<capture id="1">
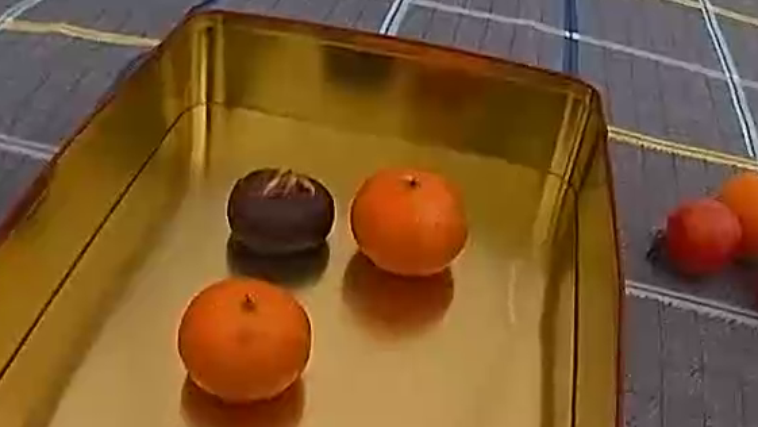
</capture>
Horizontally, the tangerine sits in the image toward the left.
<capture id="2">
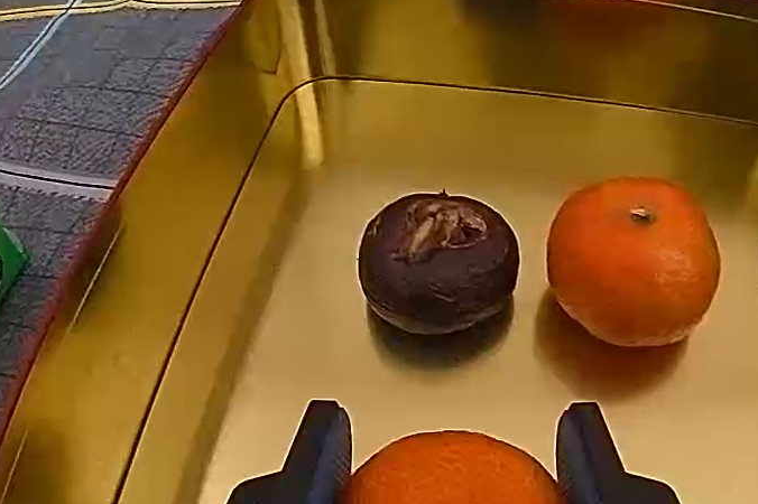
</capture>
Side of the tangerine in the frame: right.
